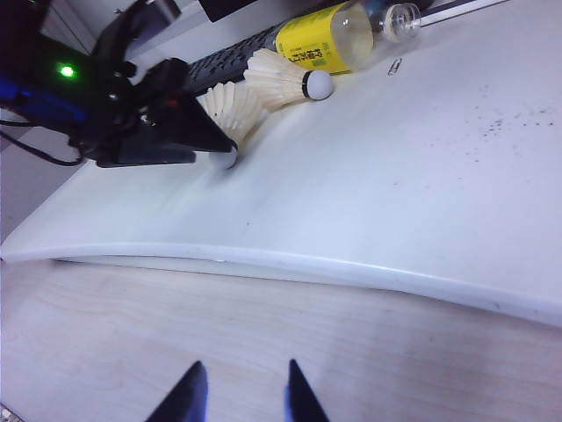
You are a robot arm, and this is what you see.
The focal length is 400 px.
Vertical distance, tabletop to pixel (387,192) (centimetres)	0
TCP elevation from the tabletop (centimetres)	8
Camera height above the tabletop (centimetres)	15
